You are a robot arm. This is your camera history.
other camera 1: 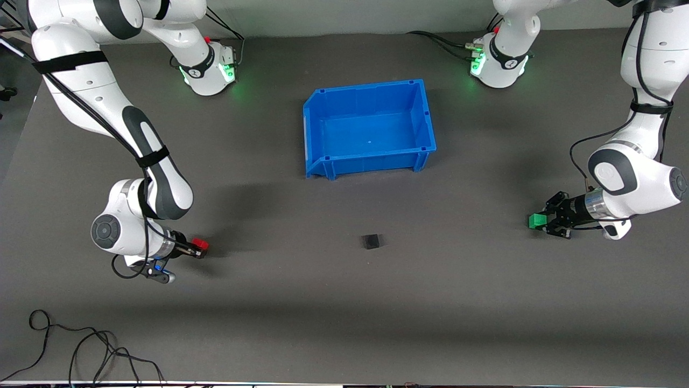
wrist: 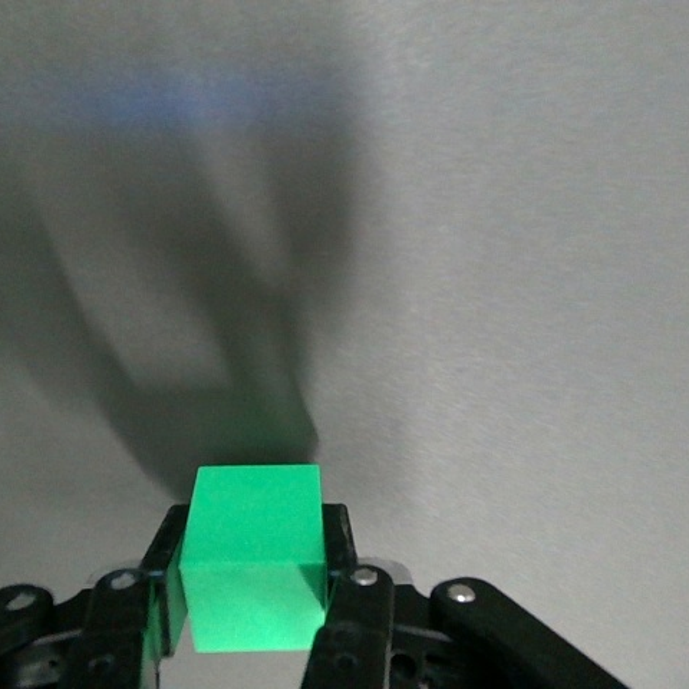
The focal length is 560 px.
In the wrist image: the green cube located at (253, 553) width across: 3.5 cm
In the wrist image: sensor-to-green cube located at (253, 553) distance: 13.5 cm
